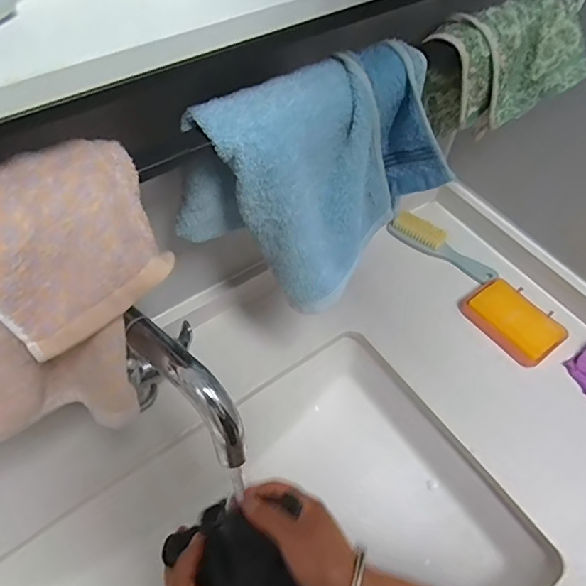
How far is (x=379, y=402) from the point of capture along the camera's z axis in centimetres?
64.3

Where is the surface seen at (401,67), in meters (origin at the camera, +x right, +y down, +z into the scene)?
(0.079, -0.165, 0.364)

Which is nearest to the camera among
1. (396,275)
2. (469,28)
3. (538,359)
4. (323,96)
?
(323,96)

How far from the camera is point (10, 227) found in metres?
0.26

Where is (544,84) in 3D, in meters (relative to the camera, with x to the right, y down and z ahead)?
(0.230, -0.190, 0.457)

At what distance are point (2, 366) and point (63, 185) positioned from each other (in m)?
0.12

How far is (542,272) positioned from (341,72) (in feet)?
1.48

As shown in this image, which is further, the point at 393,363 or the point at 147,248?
the point at 393,363

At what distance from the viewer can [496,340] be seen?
61.7cm

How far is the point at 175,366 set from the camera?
1.073ft

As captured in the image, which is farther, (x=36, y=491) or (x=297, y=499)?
(x=36, y=491)

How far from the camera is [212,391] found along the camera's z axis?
322mm

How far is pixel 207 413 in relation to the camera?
1.048ft

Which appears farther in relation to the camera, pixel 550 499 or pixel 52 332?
pixel 550 499

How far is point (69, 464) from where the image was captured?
53.6 cm

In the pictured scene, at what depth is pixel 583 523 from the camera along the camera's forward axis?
506mm

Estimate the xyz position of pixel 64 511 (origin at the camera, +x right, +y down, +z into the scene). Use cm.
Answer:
(-24.9, 23.8, 53.1)

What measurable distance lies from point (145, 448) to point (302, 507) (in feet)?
0.77

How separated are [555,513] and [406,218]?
1.318 feet

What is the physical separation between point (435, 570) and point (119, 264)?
533 mm

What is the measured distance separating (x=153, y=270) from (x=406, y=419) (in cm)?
43.2

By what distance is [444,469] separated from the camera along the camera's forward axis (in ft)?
1.94

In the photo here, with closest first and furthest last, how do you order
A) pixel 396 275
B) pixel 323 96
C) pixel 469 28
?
pixel 323 96, pixel 469 28, pixel 396 275
